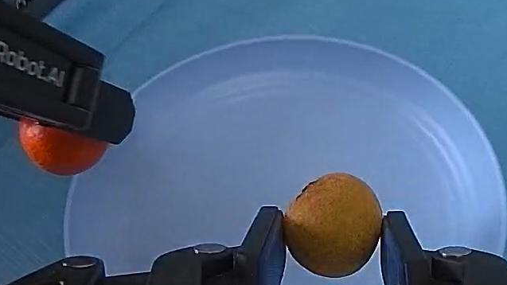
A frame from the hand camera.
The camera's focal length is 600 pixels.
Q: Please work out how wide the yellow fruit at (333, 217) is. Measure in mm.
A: 23
